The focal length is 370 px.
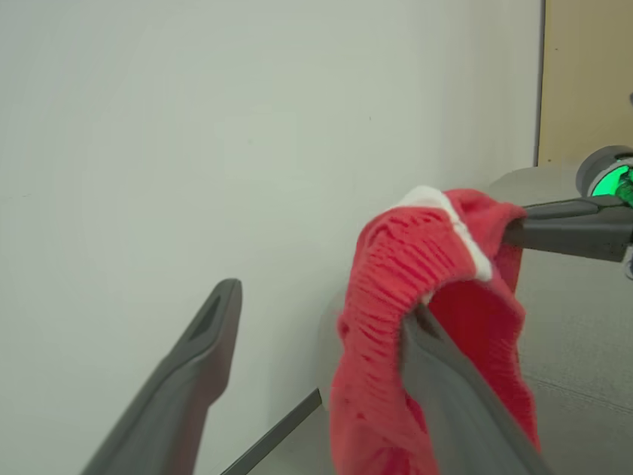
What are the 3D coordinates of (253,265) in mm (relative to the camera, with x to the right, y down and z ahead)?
(-107, 48, 623)

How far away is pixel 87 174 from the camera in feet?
1.396

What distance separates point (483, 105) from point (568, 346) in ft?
3.357

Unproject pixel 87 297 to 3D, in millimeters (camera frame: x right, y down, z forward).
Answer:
(-281, 74, 445)

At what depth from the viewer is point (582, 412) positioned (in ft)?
1.168

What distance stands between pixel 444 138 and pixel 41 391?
1.042 m

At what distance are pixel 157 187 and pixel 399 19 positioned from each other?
65.4 centimetres

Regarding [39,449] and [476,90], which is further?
[476,90]

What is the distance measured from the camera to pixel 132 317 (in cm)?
48.8

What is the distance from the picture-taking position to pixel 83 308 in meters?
0.443

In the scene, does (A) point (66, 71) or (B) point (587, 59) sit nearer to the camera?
(A) point (66, 71)

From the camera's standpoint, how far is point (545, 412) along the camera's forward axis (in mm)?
373

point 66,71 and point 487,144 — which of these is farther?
point 487,144

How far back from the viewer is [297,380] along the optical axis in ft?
2.462

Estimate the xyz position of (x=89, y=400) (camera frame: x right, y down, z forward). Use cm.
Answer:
(-29.1, 20.9, 46.0)

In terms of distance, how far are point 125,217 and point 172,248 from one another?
3.05 inches

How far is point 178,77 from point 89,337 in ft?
1.156

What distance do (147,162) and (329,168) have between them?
1.151ft

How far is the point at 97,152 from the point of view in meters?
0.428

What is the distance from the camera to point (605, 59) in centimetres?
123.8

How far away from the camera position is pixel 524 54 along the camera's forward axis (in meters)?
1.406

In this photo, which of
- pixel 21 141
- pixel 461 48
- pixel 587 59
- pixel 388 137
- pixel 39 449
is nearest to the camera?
pixel 21 141

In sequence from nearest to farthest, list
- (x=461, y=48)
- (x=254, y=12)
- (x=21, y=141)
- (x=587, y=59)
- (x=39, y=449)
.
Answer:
(x=21, y=141)
(x=39, y=449)
(x=254, y=12)
(x=461, y=48)
(x=587, y=59)
